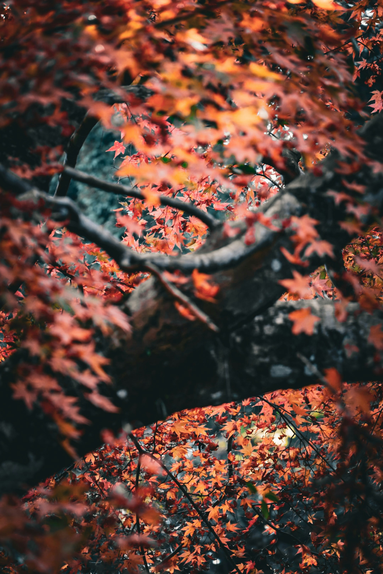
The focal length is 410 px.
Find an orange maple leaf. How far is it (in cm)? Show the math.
Location: (298, 286)
Endpoints: (282, 279), (312, 294)
Size in the image = √((312 − 282)² + (294 − 279)²) = 34 px
Physical size ≈ 5.5 cm
Depth = focal length × physical size ÷ size in the image = 410 × 5.5 ÷ 34 = 66.3 cm
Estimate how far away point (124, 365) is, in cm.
70.3
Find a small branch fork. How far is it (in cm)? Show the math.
Location: (141, 196)
Endpoints: (63, 171), (220, 222)
Size in the image = √((220 − 63)² + (222 − 171)²) = 165 px
Physical size ≈ 31.1 cm
Depth = focal length × physical size ÷ size in the image = 410 × 31.1 ÷ 165 = 77.3 cm
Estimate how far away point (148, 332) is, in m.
0.713
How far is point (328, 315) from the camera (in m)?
0.762
